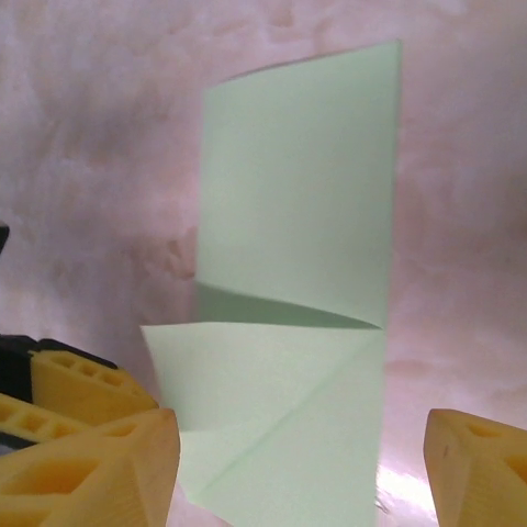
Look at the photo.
<question>How much does the wrist need to advance for the fingertips to be even with the paper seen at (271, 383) in cm? Digits only.</question>
<answer>7.1</answer>
<question>Is the paper leftwards compared to the claw?</question>
<answer>yes</answer>
